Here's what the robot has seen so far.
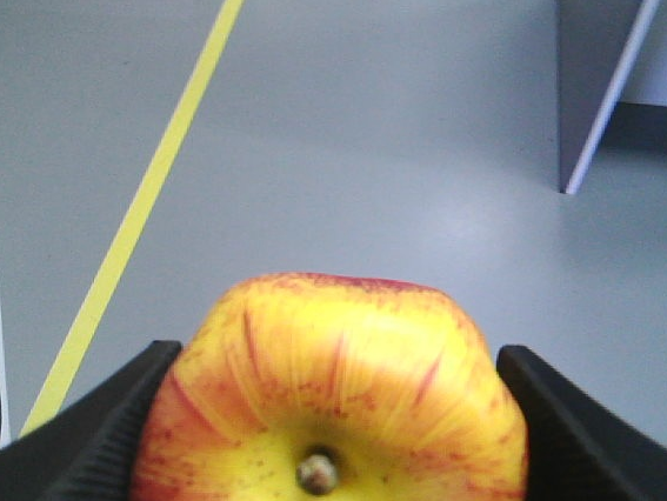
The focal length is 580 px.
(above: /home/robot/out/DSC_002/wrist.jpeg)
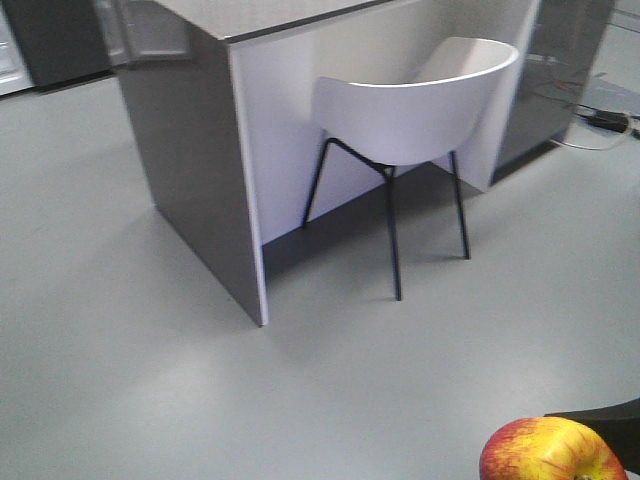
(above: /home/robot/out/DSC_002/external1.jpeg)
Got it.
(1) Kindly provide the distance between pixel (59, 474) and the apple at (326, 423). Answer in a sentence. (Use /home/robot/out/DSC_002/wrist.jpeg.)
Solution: The distance is about 3.9cm.
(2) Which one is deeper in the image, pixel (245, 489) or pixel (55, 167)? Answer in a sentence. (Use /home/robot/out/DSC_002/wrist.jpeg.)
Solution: My answer is pixel (55, 167).
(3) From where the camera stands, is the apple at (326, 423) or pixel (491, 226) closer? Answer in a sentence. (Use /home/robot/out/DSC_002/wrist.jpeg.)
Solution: I'd say the apple at (326, 423).
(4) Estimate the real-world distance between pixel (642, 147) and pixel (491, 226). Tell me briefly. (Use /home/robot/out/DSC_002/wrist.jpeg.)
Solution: Around 45.8cm, point to point.
